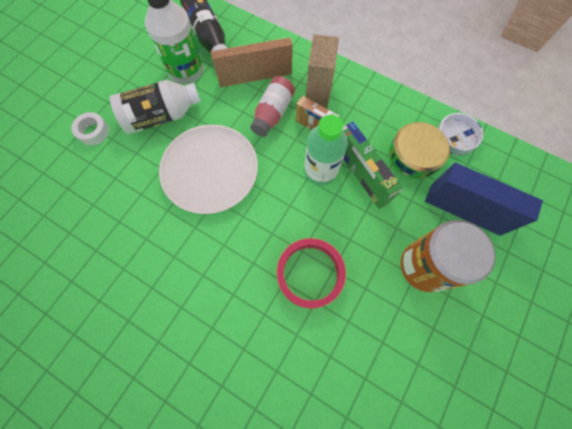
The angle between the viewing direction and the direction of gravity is 18 degrees.
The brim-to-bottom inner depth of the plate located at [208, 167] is 1.2 cm.
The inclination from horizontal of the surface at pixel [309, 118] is 90 degrees.
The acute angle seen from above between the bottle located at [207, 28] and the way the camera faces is 26 degrees.
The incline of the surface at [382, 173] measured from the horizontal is 0 degrees.
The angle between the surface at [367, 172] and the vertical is 1 degree.
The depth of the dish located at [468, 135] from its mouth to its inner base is 1.6 cm.
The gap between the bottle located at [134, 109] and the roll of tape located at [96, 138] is 3.2 cm.
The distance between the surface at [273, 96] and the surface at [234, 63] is 8.6 cm.
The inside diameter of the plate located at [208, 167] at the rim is 14.5 cm.
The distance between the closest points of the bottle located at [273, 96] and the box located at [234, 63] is 2.5 cm.
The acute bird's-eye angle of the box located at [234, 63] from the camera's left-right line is 13 degrees.
